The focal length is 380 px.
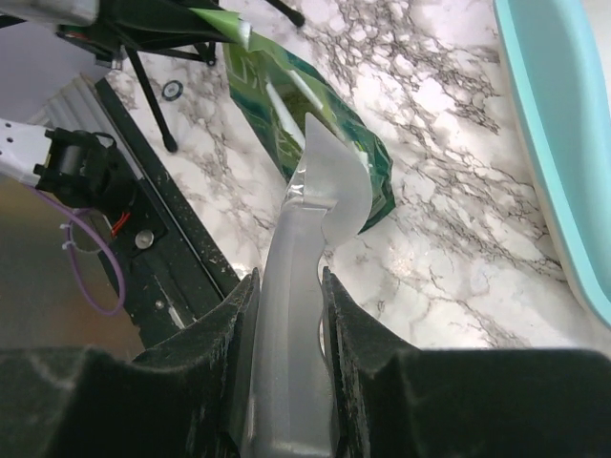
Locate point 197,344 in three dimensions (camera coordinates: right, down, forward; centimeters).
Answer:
(-2.4, 2.4, 8.0)

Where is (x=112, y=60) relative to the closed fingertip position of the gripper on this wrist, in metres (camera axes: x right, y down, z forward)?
(-0.128, -0.137, 0.105)

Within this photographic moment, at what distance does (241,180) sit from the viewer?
545 millimetres

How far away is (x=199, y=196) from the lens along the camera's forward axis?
556 mm

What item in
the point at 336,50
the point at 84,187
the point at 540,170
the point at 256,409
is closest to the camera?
the point at 256,409

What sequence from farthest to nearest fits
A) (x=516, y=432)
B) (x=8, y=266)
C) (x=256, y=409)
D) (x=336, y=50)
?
(x=8, y=266)
(x=336, y=50)
(x=256, y=409)
(x=516, y=432)

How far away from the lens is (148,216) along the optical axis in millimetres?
563

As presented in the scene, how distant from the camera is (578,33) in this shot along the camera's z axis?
12.43 inches

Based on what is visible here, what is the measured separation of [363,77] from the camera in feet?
1.78

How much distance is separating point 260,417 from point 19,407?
8.1 cm

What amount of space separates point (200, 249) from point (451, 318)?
0.34 m

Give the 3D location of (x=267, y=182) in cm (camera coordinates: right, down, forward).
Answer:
(-5.7, -6.9, 53.3)

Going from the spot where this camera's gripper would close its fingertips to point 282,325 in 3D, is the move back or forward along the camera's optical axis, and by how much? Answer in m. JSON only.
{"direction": "back", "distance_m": 0.031}

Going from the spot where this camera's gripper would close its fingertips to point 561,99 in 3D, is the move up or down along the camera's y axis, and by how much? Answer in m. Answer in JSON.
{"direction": "up", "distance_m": 0.139}

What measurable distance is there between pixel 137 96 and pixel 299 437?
68.5 centimetres

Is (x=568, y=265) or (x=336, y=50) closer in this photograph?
(x=568, y=265)

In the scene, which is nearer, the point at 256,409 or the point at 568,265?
the point at 256,409

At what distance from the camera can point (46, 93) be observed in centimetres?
68.0

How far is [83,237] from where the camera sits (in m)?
0.58

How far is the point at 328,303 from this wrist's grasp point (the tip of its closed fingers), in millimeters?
38

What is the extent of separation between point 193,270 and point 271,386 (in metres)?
0.45

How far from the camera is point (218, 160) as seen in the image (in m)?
0.56

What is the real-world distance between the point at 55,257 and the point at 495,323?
2.085 ft

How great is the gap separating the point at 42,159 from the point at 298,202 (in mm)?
411

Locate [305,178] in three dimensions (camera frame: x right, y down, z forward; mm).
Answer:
(-1, -24, 172)

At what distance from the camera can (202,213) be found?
545 mm
